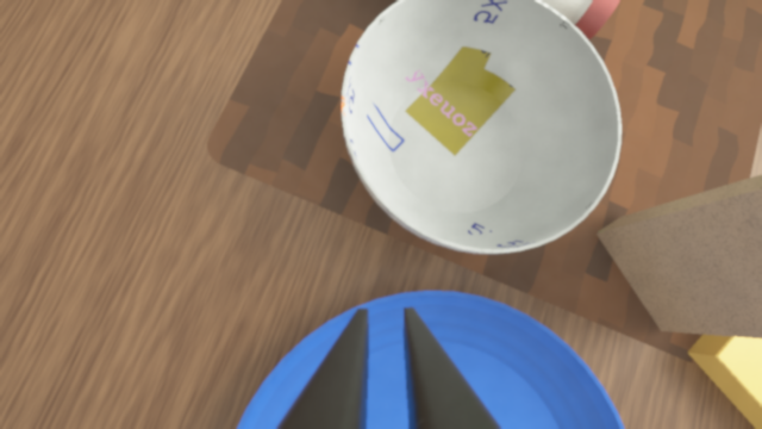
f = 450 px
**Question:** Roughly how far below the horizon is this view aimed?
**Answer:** 77 deg

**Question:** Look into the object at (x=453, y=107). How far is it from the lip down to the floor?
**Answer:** 5 centimetres

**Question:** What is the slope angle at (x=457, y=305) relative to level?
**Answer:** 40 deg

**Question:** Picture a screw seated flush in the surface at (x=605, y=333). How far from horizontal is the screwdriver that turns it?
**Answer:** 89 deg

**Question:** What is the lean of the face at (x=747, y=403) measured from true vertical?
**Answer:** 0 deg

